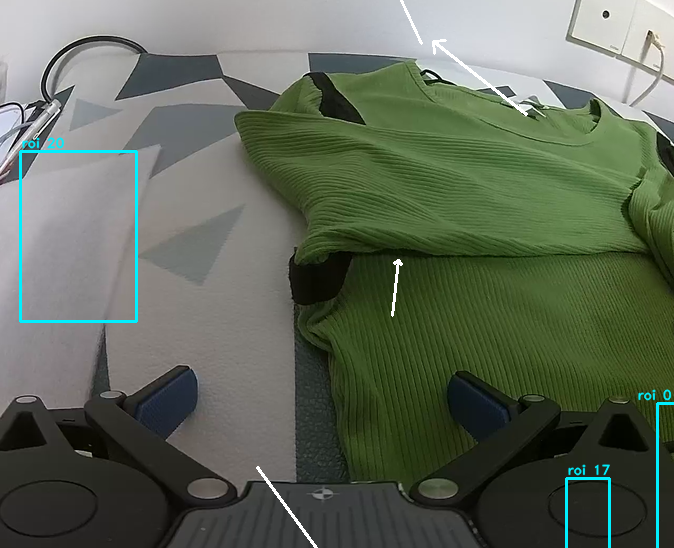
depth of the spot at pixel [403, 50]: 35 cm
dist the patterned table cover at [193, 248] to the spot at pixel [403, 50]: 31 cm
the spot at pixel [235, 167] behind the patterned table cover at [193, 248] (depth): 4 cm
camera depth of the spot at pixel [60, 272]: 18 cm
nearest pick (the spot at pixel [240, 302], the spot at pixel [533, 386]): the spot at pixel [533, 386]
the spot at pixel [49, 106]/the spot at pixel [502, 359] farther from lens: the spot at pixel [49, 106]
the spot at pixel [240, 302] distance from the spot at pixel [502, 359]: 12 cm
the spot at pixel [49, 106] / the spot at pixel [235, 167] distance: 22 cm
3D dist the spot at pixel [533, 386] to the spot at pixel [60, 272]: 24 cm
